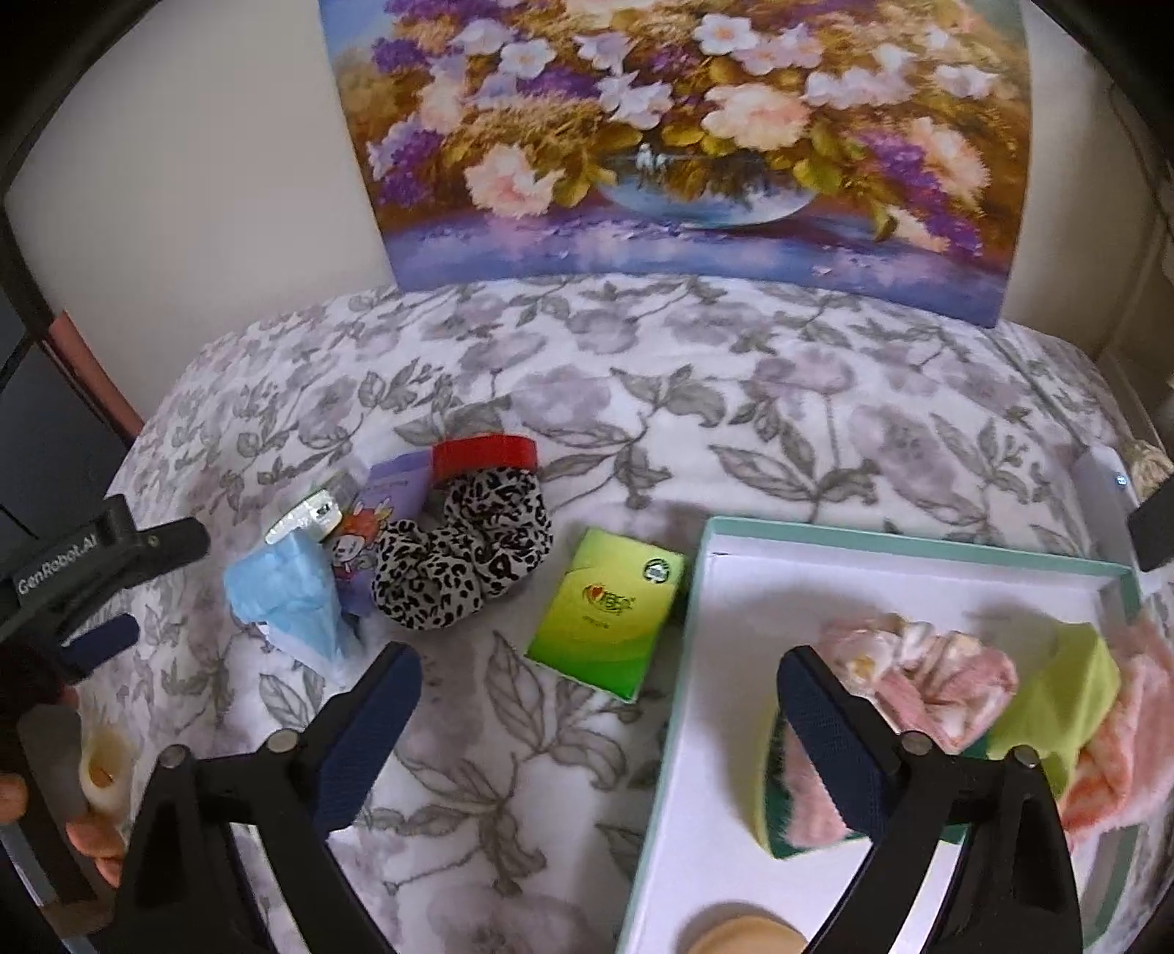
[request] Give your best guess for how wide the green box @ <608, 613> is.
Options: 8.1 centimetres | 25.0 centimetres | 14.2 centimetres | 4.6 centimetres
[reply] 4.6 centimetres
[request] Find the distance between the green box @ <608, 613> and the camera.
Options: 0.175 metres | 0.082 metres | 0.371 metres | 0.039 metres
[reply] 0.175 metres
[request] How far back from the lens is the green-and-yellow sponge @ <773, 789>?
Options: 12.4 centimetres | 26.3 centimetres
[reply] 12.4 centimetres
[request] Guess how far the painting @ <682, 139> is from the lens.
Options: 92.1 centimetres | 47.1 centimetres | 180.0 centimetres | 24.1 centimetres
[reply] 24.1 centimetres
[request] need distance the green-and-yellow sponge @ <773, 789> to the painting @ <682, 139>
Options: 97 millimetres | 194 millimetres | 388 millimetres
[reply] 388 millimetres
